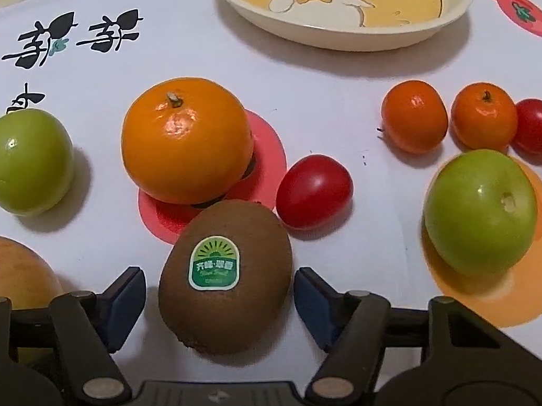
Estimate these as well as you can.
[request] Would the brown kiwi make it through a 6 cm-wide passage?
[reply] yes
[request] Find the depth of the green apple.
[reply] Close to 17.1 cm.
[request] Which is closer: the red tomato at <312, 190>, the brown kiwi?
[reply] Pretty sure it's the brown kiwi.
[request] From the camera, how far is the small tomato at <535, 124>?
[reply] I'd estimate 15.4 cm.
